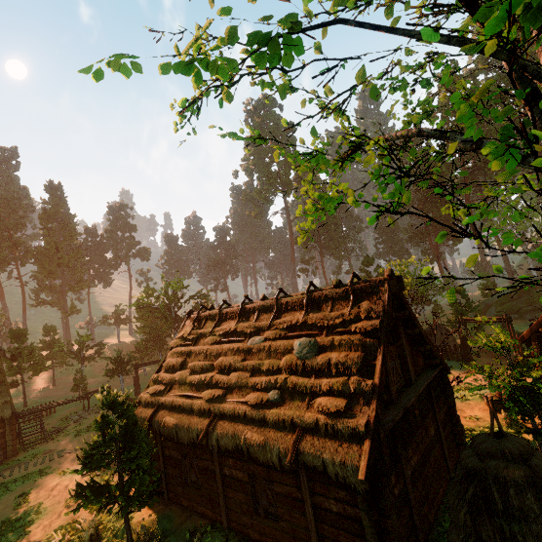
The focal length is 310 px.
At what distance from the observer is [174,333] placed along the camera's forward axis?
145ft

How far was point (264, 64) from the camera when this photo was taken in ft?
12.1

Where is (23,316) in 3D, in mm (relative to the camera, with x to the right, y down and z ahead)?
(-45050, 8193, 55970)

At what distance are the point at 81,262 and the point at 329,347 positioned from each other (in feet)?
207

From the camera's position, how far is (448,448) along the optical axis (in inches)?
507

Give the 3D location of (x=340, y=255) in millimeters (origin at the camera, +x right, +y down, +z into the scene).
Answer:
(14844, -3335, 66997)

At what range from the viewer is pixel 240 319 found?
1544cm

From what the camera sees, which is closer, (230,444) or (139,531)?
(230,444)

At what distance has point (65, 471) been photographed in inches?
751

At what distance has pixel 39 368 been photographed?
35816 mm

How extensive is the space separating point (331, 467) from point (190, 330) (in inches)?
433

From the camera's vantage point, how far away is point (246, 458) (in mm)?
10867

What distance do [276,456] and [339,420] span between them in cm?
232

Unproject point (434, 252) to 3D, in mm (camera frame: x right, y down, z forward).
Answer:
(31949, -3644, 61968)

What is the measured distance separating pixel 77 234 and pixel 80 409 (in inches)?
1600

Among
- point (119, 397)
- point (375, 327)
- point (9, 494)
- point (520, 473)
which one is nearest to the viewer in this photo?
point (520, 473)

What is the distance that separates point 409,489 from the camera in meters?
9.29

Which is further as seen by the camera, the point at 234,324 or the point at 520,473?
the point at 234,324

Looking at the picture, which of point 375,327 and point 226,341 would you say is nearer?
point 375,327

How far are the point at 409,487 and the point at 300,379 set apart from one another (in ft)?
13.6

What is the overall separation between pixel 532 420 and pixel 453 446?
10.6 ft

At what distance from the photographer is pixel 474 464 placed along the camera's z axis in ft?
25.1

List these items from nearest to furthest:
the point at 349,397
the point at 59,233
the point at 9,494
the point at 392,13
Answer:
the point at 392,13, the point at 349,397, the point at 9,494, the point at 59,233
